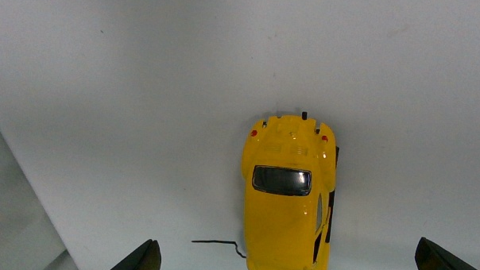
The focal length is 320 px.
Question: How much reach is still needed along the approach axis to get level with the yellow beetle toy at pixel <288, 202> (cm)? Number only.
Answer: 3.7

